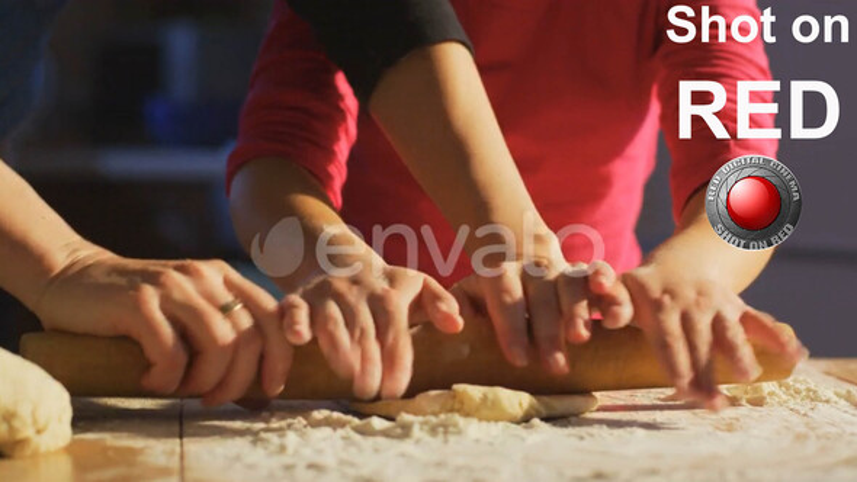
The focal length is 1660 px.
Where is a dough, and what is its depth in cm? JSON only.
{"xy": [482, 404], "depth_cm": 91.6}
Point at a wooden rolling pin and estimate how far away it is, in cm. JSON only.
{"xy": [433, 366], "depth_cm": 95.7}
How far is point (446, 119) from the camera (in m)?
1.031
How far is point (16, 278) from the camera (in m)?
0.942
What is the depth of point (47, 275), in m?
0.937
